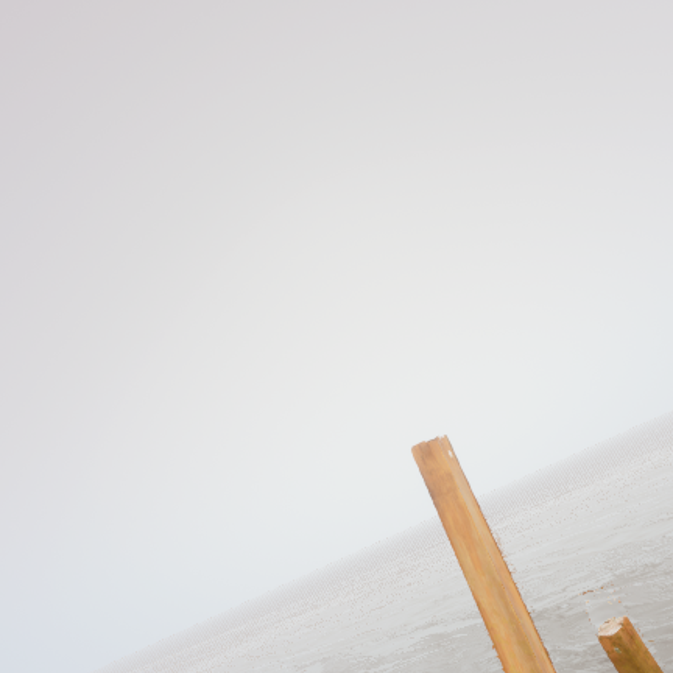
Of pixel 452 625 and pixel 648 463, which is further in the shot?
pixel 648 463

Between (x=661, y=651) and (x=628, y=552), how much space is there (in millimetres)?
15339

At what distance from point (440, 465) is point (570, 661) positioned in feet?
56.0

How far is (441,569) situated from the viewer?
6196 cm

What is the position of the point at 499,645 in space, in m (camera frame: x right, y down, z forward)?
(1.33, 2.54, 4.57)

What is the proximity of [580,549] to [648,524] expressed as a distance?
458cm

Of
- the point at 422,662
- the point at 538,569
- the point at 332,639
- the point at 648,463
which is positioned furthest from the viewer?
the point at 648,463

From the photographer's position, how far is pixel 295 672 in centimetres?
3797

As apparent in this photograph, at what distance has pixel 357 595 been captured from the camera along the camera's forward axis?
3019 inches

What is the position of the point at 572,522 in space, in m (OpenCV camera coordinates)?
(22.20, 17.34, 51.59)

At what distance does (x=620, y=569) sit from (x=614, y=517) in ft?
61.3

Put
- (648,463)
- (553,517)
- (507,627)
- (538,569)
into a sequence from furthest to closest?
(648,463), (553,517), (538,569), (507,627)

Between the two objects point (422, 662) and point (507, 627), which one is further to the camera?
point (422, 662)

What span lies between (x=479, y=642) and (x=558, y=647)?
19.6 ft

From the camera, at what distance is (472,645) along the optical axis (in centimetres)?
2471

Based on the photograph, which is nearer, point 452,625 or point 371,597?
point 452,625

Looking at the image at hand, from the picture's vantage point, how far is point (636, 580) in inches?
929

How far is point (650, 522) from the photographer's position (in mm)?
34764

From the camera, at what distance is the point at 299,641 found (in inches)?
2142

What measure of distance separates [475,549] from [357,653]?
35099 millimetres

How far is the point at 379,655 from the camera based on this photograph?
3139cm

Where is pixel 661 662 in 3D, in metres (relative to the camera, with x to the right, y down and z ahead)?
(8.59, 8.60, 15.06)

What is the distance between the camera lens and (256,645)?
70.1m
